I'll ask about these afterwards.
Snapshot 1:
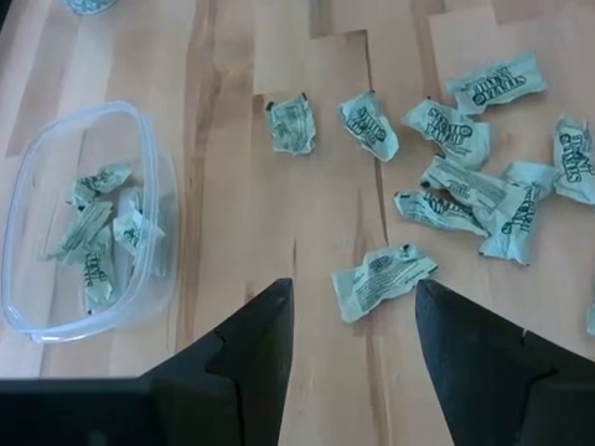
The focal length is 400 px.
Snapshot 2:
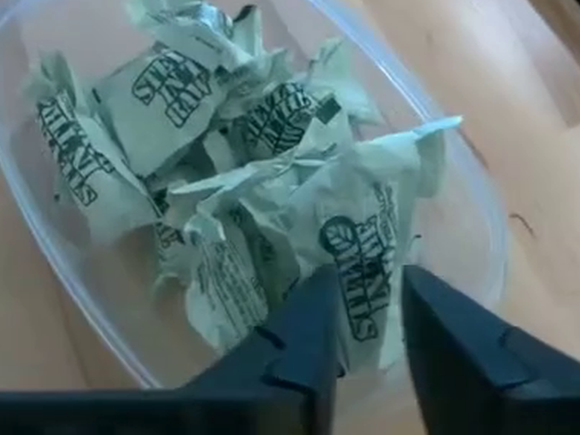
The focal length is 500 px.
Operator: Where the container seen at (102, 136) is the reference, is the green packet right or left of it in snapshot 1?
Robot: Right
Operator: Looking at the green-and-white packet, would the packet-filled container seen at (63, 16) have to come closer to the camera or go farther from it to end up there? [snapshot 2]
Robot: Closer
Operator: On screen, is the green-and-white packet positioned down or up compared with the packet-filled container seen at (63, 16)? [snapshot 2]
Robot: Down
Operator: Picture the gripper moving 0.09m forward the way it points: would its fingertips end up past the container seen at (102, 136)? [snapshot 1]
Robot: No
